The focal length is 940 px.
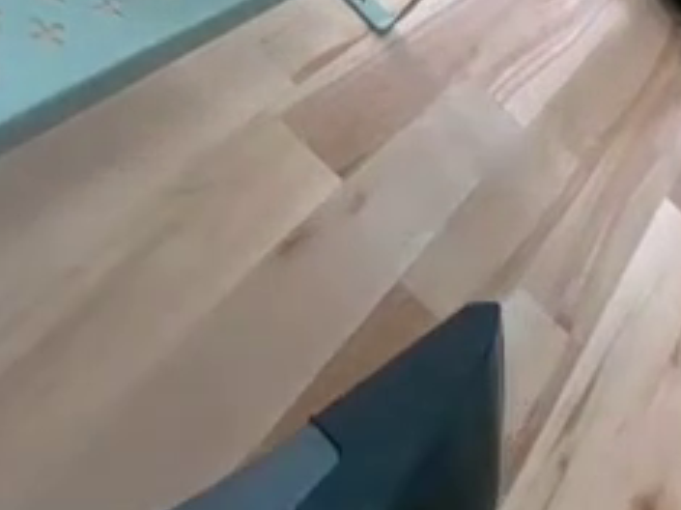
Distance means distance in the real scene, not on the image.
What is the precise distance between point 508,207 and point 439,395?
0.383 metres

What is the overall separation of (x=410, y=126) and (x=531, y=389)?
137mm

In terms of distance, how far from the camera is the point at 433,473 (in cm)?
7.2

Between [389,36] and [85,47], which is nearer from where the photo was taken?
[85,47]

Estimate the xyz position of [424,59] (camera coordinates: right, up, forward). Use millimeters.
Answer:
(43, 99, 476)

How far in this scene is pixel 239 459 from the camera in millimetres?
332

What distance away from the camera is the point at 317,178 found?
0.406 meters

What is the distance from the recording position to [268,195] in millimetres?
390

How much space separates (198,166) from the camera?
0.380 m

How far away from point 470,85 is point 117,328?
0.233 m

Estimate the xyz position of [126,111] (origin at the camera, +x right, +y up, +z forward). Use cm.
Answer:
(-7.7, 5.4, 37.6)

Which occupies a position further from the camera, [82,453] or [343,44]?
[343,44]

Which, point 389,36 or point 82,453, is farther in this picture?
point 389,36

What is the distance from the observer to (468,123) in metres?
0.470

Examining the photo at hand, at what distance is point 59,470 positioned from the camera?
0.306 metres

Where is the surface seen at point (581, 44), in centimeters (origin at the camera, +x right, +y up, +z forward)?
(14.7, 13.0, 56.1)

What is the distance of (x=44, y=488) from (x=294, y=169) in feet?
0.515

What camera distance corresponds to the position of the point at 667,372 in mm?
457

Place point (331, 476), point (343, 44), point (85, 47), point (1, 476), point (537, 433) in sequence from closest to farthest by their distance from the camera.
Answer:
point (331, 476) < point (85, 47) < point (1, 476) < point (537, 433) < point (343, 44)

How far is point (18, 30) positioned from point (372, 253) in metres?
0.219

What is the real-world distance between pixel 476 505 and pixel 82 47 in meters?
0.146

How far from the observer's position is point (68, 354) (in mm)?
323

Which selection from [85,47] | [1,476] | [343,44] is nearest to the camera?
[85,47]
